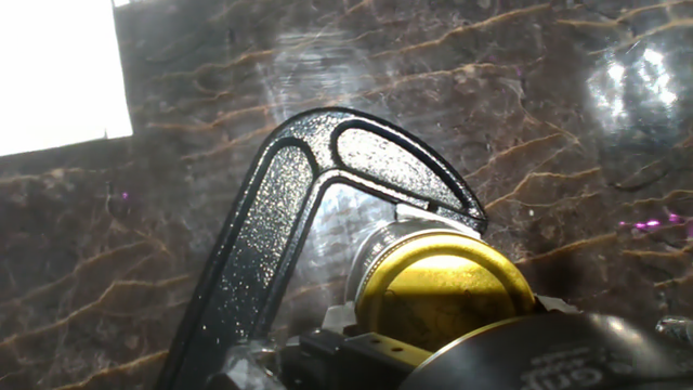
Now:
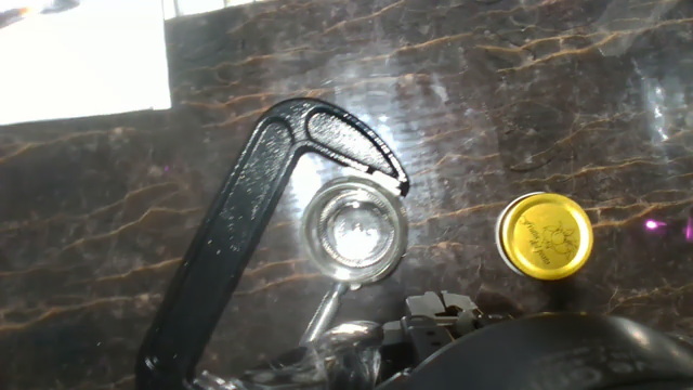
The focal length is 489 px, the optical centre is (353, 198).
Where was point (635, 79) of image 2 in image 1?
out of view
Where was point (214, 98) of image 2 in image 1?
[196, 116]
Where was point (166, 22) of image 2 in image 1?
[117, 10]
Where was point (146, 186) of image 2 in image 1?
[105, 251]
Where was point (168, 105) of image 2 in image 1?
[129, 131]
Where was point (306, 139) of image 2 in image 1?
[336, 167]
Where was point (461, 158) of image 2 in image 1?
[550, 177]
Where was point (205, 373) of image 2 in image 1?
out of view
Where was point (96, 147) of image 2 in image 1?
[27, 200]
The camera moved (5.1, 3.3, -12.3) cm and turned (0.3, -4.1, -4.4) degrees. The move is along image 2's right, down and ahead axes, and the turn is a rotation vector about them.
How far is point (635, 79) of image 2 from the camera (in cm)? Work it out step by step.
In image 1: out of view, so can't triangulate
Estimated depth ≈ 40.9 cm
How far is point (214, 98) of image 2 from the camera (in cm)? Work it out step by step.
In image 1: (196, 116)
Lens distortion: small
Without the rotation = (196, 116) rotated by (-0.3, 4.1, 4.4) degrees = (240, 110)
Disparity in x = 240 - 214 = 26 px
Pixels from centre = 240 - 353 = -113 px
Depth = (focal length * move right - pixels from centre * move ahead) / disparity = (489 * 5.1 - (-113) * (-12.3)) / 26 = (2493.9 - 1389.9) / 26 = 1104 / 26 = 42.5 cm
